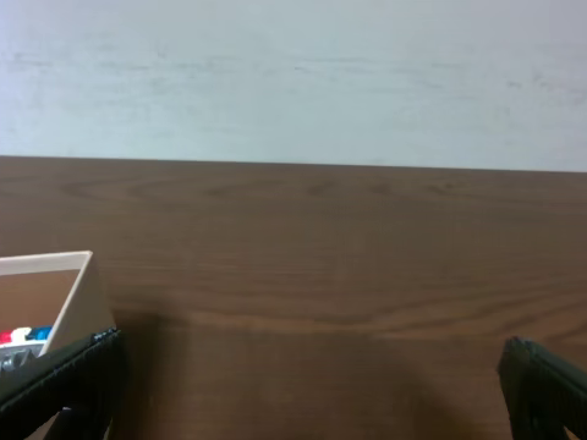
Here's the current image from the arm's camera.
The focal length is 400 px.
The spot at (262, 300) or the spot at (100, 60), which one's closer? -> the spot at (262, 300)
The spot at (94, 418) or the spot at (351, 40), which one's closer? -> the spot at (94, 418)
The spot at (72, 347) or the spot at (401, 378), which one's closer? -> the spot at (72, 347)
